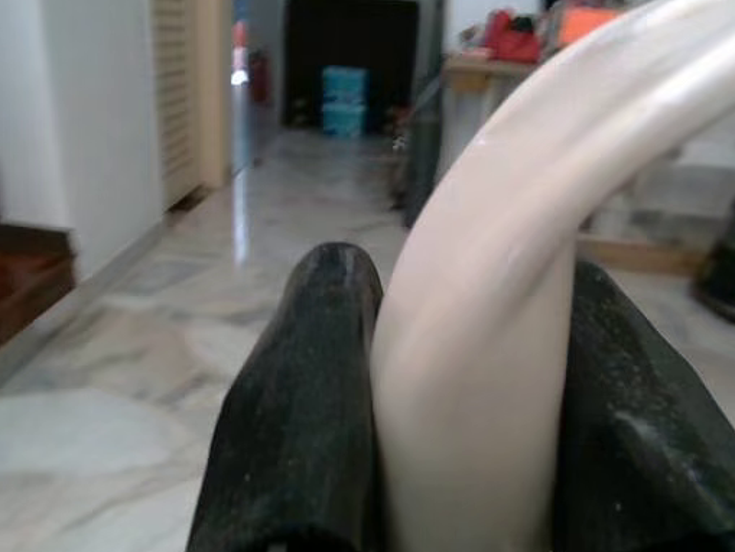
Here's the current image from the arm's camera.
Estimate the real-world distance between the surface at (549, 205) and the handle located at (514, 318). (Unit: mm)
It's about 18 mm.
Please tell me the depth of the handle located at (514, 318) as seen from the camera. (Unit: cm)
The camera is 5.9 cm from the handle located at (514, 318).
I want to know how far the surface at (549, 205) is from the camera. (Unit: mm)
The surface at (549, 205) sits about 70 mm away.
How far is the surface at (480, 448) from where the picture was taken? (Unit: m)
I'd estimate 0.060 m.
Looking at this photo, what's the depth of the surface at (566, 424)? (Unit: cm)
Roughly 6.2 cm.
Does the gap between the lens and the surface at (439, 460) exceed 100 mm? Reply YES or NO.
NO
